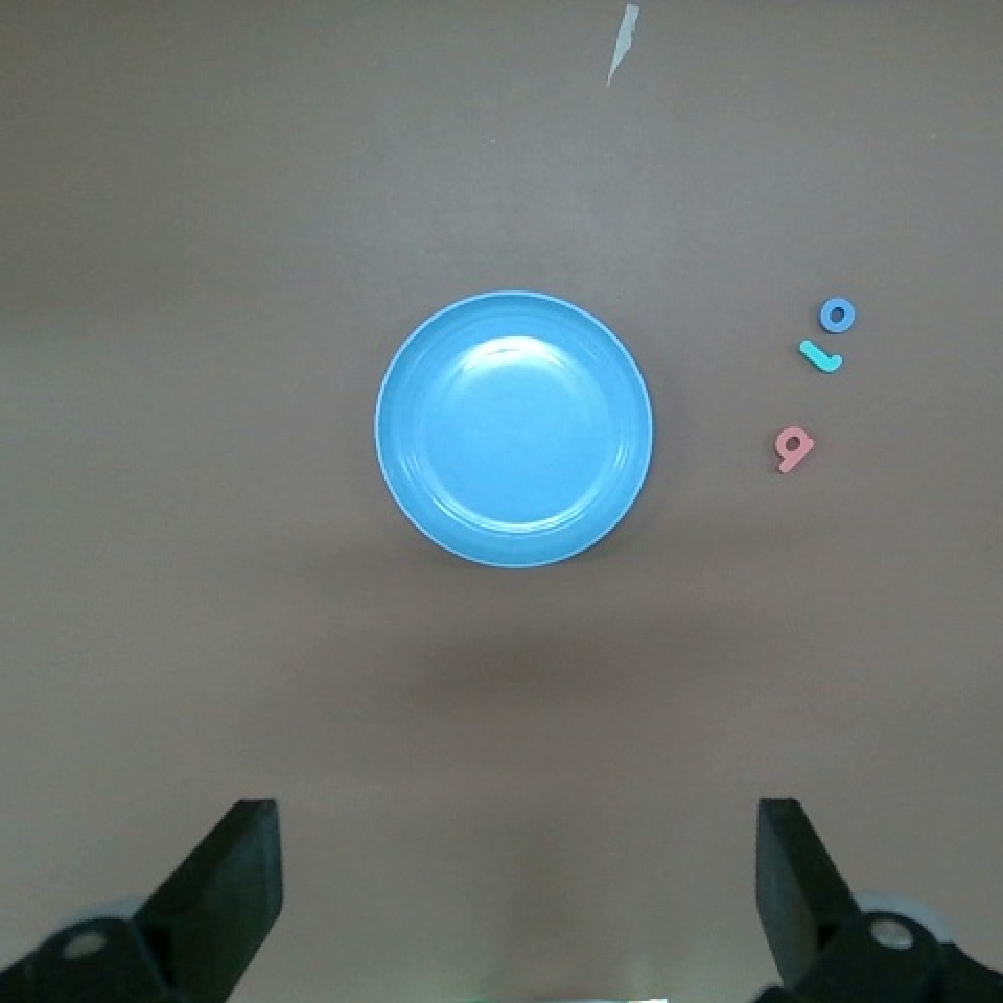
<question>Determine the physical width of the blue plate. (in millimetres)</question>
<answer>196 millimeters</answer>
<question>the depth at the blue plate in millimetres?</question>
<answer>595 millimeters</answer>
